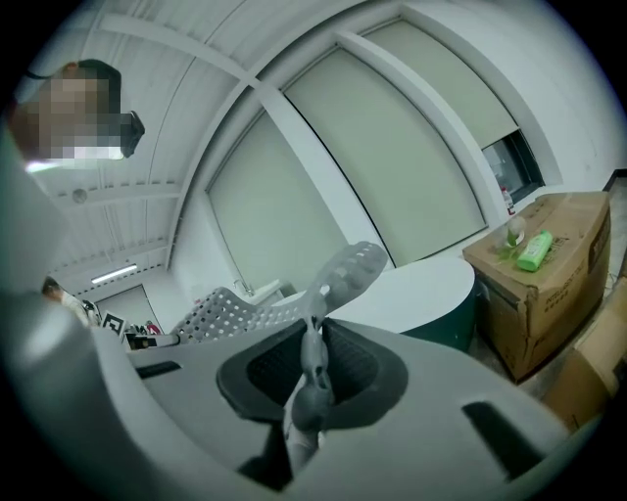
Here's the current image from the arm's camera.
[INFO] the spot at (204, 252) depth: 6.8ft
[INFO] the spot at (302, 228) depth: 4.4ft
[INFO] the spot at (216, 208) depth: 6.3ft
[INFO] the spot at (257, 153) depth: 4.5ft
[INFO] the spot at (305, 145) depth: 3.4ft
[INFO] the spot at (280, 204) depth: 4.6ft
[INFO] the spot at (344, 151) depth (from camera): 3.4ft
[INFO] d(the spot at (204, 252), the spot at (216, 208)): 2.5ft
